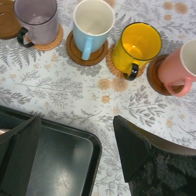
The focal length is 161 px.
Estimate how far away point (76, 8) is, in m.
0.31
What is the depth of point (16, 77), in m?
0.39
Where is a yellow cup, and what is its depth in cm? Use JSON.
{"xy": [137, 45], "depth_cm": 39.6}
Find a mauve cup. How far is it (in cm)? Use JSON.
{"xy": [36, 18], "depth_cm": 39.5}
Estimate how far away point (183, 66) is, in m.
0.30
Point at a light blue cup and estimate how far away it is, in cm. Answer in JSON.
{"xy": [92, 20], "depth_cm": 36.7}
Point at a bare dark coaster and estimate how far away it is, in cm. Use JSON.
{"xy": [1, 18], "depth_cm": 40.9}
